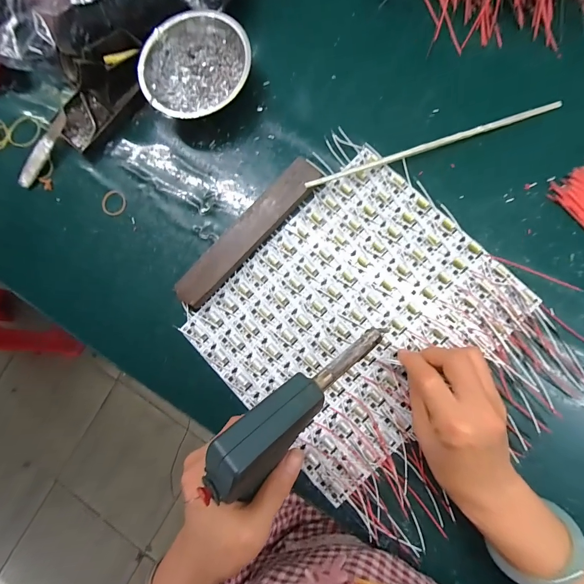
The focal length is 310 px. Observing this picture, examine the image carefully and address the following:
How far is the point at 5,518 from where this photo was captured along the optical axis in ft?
3.948

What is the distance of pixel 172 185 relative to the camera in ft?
1.211

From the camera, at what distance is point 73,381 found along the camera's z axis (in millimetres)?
1222

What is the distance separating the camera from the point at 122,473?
1.218 metres

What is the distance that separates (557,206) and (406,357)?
225 millimetres

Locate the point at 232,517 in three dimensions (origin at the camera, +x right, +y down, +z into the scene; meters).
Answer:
(-0.041, 0.154, 0.211)

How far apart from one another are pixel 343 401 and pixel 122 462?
1.276 meters

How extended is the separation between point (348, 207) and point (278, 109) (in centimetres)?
14.8

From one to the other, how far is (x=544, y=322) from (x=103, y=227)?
1.625 feet

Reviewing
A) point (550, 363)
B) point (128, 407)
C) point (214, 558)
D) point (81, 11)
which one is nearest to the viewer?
point (214, 558)

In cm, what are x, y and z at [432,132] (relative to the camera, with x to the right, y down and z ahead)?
(15.4, -17.4, 33.9)

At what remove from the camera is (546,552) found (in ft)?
0.756

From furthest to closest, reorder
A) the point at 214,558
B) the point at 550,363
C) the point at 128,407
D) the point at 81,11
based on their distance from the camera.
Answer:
the point at 128,407 → the point at 81,11 → the point at 550,363 → the point at 214,558

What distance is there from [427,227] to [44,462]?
1.643m

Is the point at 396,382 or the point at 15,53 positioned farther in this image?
the point at 15,53

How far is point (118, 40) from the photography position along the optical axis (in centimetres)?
36.2

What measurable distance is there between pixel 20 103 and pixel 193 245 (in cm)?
32.0

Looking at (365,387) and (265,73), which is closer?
(365,387)

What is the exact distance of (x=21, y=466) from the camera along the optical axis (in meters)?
1.218

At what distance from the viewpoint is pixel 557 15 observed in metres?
0.324

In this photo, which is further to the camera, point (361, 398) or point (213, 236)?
point (213, 236)

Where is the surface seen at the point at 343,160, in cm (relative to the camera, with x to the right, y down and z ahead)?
(5.8, -14.7, 34.6)

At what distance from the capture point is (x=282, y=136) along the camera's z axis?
36.2 cm
